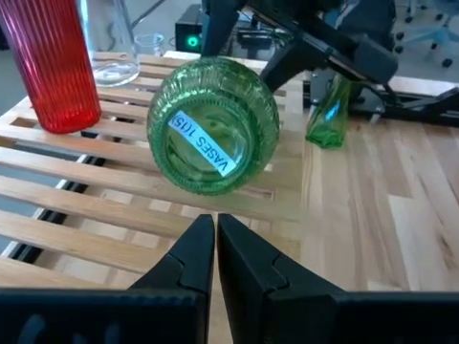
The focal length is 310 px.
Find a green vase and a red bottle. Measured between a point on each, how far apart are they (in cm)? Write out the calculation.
Green vase: pixel (326, 128), depth ≈ 50.0 cm
Red bottle: pixel (39, 22), depth ≈ 19.8 cm
Gap across the image ≈ 32.0 cm
Depth gap = 50.0 - 19.8 = 30.2 cm
Straight-line distance = √(gap across the image² + depth gap²) = √(32.0² + 30.2²) = 44.0 cm
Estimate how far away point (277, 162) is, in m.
0.223
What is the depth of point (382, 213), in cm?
40.2
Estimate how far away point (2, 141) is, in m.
0.245
